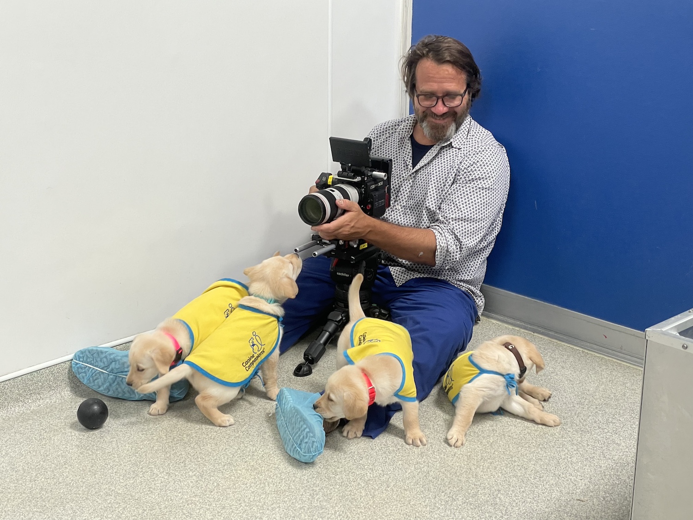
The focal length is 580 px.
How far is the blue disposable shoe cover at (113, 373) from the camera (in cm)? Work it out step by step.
Endpoints: (71, 363), (189, 389)
Physical size ≈ 38.0 cm
Apparent size = sqrt((189 - 71)^2 + (389 - 363)^2) = 121 px
Depth = focal length * physical size / apparent size = 580 * 38.0 / 121 = 182.1 cm
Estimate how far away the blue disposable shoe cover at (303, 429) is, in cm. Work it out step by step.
Endpoints: (296, 389), (304, 462)
Physical size ≈ 19.6 cm
Apparent size = sqrt((304 - 296)^2 + (462 - 389)^2) = 73 px
Depth = focal length * physical size / apparent size = 580 * 19.6 / 73 = 155.7 cm
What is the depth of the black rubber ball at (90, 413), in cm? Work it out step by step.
Endpoints: (76, 413), (108, 413)
Physical size ≈ 9.1 cm
Apparent size = 108 - 76 = 32 px
Depth = focal length * physical size / apparent size = 580 * 9.1 / 32 = 164.9 cm
